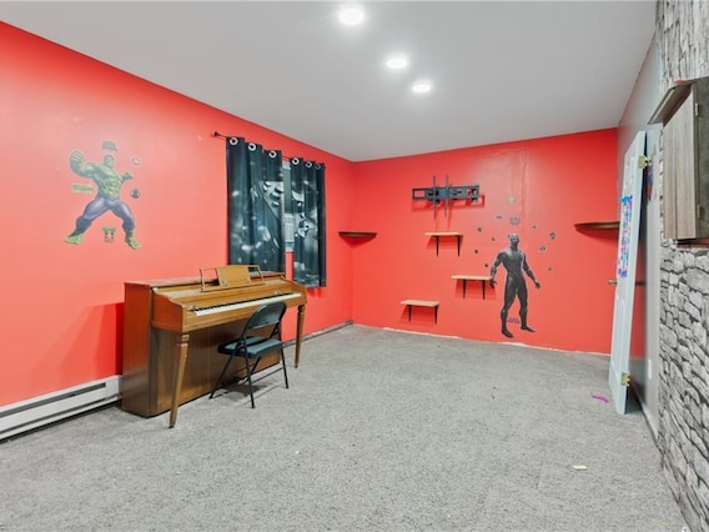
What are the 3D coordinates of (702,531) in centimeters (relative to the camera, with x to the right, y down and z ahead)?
(135, 103, 143)

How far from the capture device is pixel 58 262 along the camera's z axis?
2.54 metres

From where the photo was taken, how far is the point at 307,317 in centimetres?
488

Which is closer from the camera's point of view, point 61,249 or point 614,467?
point 614,467

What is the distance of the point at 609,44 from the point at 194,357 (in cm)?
372

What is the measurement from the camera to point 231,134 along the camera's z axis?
379 cm

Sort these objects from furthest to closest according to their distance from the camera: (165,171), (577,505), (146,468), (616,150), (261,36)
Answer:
(616,150) → (165,171) → (261,36) → (146,468) → (577,505)

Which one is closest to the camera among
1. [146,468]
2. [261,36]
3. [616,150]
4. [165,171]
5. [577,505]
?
[577,505]

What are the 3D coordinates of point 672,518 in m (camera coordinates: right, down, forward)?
(1.40, 1.11, 1.62)

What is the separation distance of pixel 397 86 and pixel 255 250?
82.8 inches

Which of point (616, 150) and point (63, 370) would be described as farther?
point (616, 150)

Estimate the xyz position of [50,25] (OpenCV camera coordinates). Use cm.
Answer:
(-185, -147, 232)

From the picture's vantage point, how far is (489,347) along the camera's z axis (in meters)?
4.45

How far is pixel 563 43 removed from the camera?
2414 mm

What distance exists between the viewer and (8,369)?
2.33 metres

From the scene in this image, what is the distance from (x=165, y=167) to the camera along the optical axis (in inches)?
126

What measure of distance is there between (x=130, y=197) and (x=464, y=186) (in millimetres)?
3722

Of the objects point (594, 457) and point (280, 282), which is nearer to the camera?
point (594, 457)

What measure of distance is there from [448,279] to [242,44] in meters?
3.63

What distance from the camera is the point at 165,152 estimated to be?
3193mm

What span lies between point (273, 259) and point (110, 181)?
1.74 meters

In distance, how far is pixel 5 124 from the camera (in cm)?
231

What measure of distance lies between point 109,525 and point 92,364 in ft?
4.67
